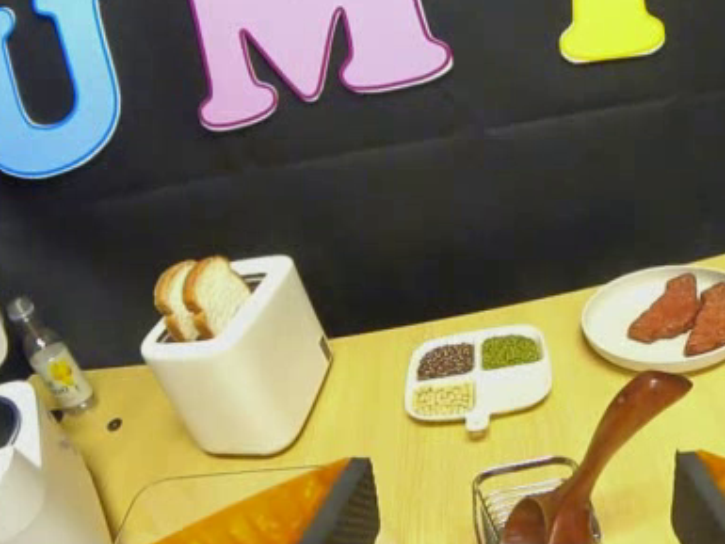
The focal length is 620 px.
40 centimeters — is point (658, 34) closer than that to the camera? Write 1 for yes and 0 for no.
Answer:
0
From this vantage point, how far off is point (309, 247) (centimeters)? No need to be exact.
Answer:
86
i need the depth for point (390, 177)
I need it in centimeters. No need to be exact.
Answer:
81
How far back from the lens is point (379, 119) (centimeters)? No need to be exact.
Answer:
78
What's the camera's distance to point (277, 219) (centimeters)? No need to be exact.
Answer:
85
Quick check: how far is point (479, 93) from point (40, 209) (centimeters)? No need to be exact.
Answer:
69
